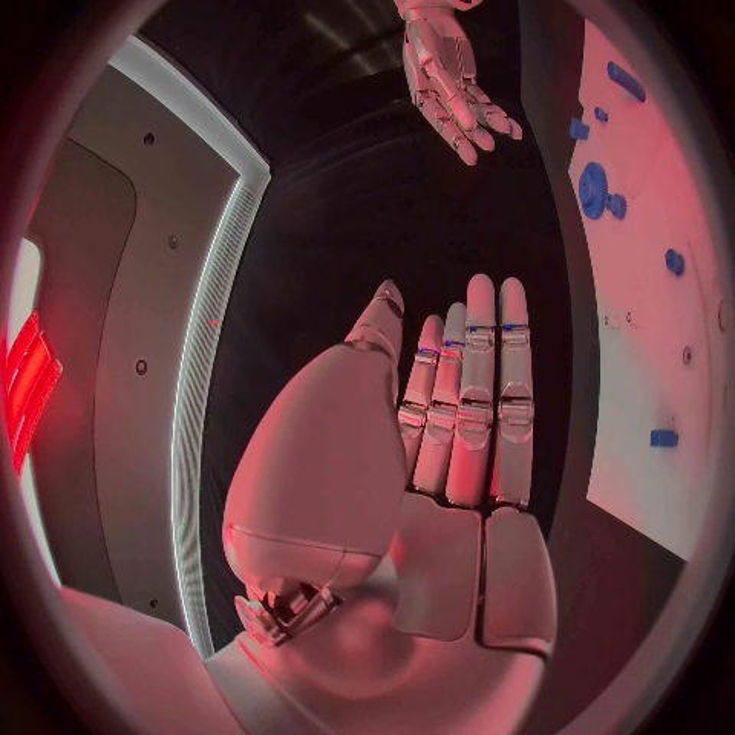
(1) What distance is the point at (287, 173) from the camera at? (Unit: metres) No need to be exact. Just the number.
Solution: 1.12
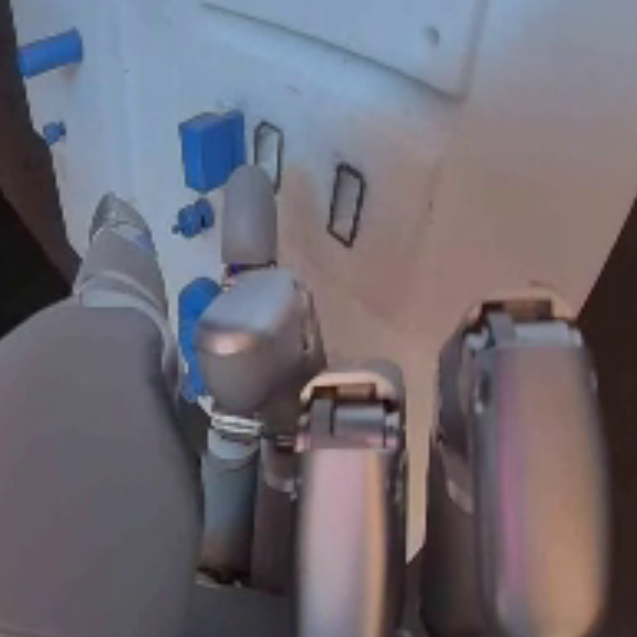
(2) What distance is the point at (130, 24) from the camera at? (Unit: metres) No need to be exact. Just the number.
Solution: 0.20
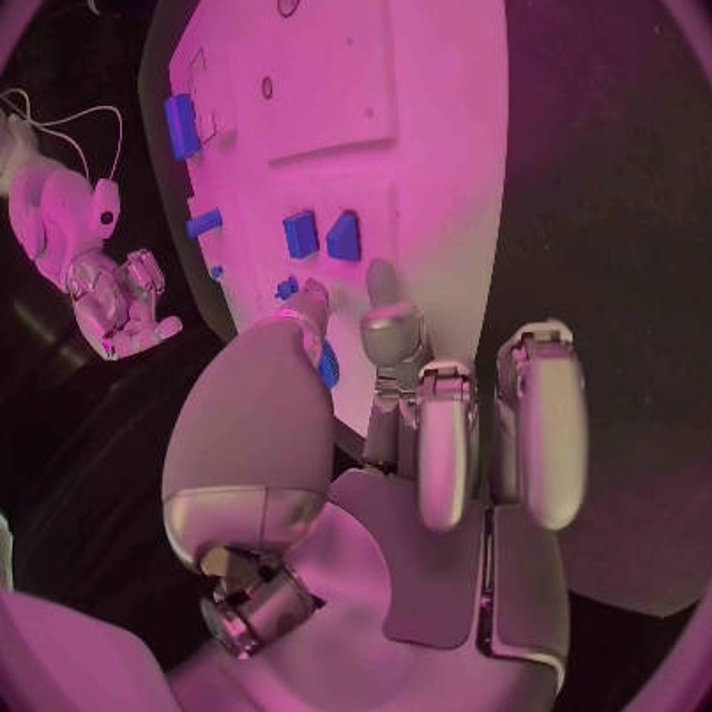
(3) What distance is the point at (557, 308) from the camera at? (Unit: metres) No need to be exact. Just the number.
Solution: 0.09
